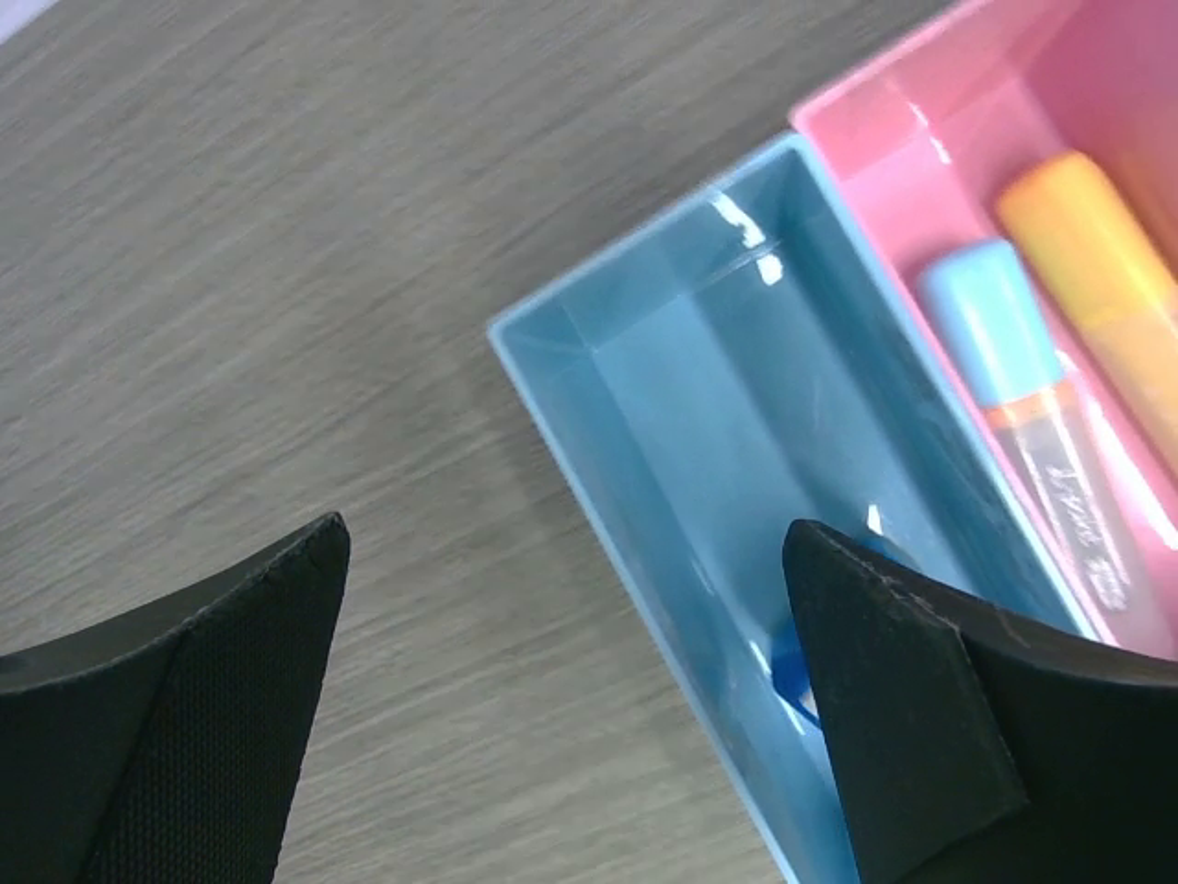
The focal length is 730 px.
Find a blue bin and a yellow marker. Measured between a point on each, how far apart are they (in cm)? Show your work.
Blue bin: at (726, 382), depth ≈ 20.9 cm
Yellow marker: at (1074, 229), depth ≈ 17.3 cm
Offset in the image plane ≈ 8.5 cm
Depth offset = 20.9 - 17.3 = 3.6 cm
Distance = sqrt(offset in the image plane^2 + depth offset^2) = sqrt(8.5^2 + 3.6^2) = 9.2 cm
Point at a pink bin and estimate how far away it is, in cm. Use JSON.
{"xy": [1004, 83], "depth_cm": 18.9}
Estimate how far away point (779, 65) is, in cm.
20.8
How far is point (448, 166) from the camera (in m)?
0.230
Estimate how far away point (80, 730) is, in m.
0.067
